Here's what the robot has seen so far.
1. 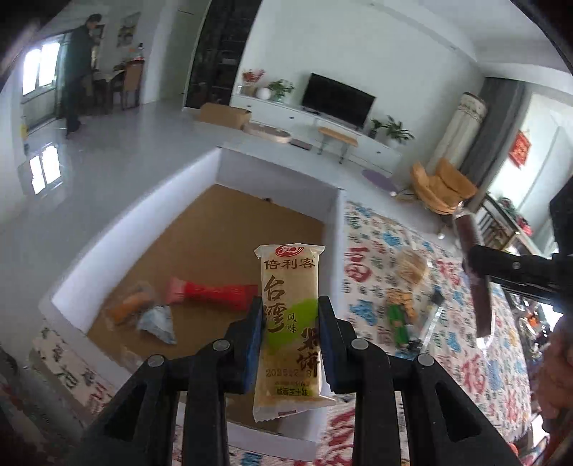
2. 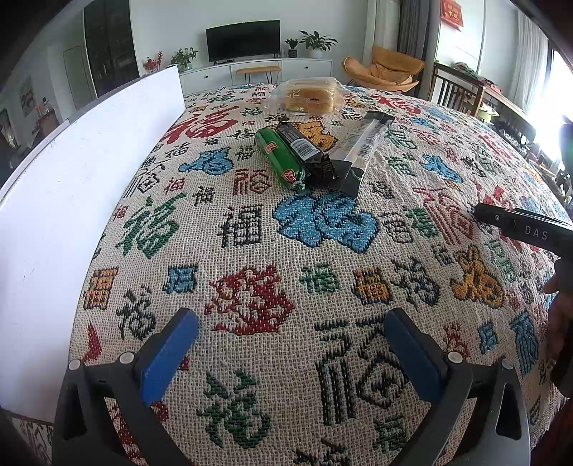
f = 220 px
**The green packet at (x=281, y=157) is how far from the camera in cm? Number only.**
16.7

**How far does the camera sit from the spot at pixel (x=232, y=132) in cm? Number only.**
24.5

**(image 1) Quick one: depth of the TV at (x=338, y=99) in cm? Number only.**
228.8

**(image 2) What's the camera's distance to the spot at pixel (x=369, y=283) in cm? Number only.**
12.3

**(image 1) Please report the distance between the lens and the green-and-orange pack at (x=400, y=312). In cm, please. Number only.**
40.4

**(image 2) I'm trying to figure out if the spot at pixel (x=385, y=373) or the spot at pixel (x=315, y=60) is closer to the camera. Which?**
spot at pixel (x=385, y=373)

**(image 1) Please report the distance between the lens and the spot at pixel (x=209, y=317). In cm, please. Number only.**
28.8

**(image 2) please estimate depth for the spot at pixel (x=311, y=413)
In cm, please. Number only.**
8.1

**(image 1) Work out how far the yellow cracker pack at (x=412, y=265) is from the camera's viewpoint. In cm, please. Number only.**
45.4

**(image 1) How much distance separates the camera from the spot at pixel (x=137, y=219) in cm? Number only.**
27.7

